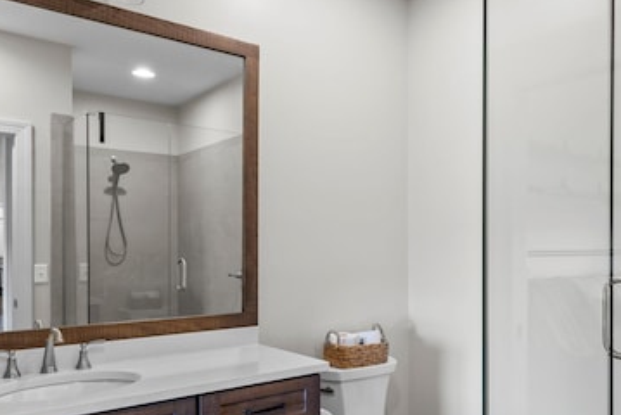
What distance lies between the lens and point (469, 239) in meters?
2.58

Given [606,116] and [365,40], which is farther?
[365,40]

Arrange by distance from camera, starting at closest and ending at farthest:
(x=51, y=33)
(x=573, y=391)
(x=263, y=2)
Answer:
1. (x=573, y=391)
2. (x=51, y=33)
3. (x=263, y=2)

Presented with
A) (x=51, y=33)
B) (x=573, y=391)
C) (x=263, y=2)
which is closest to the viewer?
(x=573, y=391)

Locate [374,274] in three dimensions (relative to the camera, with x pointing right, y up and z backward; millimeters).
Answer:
(323, -331, -2795)

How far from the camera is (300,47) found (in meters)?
2.63

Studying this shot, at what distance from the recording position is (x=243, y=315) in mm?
2375

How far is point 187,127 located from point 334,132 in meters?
0.69

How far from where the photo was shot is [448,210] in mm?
2699

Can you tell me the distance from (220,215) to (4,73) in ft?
2.72

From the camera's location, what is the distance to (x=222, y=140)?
93.9 inches

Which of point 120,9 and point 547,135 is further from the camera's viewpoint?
point 120,9

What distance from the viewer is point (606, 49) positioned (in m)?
1.39

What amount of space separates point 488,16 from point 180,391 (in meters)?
1.27

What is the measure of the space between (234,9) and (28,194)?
42.3 inches

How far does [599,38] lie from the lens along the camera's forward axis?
4.53 feet

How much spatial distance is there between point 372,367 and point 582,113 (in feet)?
4.75

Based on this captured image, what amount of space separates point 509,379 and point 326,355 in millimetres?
1298

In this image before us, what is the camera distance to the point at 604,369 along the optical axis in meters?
1.32

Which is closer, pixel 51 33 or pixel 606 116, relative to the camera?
pixel 606 116

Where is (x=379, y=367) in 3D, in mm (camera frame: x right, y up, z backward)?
(302, -691, -2413)

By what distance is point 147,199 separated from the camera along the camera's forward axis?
7.30 ft

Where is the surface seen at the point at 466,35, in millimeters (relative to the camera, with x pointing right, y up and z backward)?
(732, 798, -2648)
